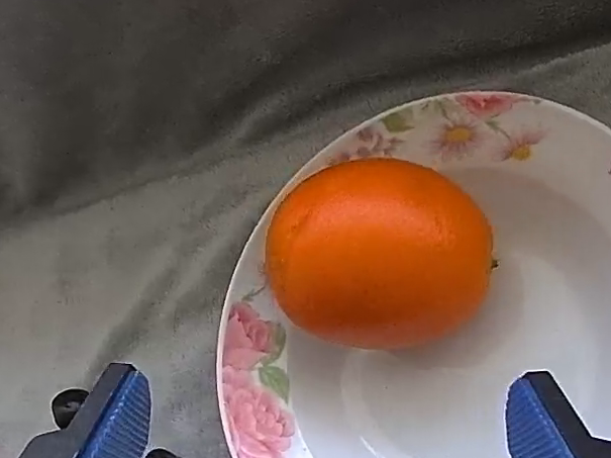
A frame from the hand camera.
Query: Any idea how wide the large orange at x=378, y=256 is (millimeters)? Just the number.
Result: 74
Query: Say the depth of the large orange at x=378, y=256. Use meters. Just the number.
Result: 0.188
